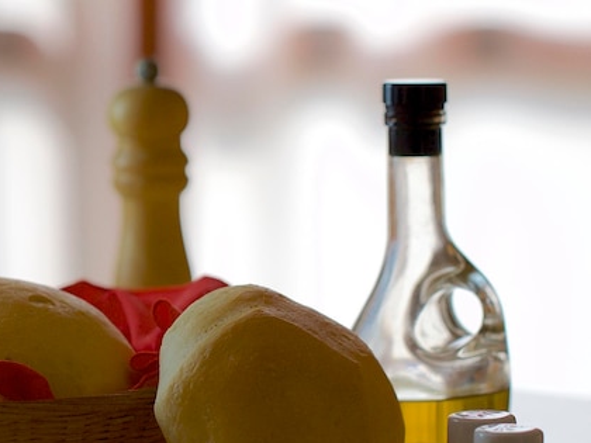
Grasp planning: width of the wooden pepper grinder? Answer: around 0.05 m
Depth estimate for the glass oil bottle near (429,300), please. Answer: around 1.24 m
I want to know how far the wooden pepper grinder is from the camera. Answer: around 1.55 m
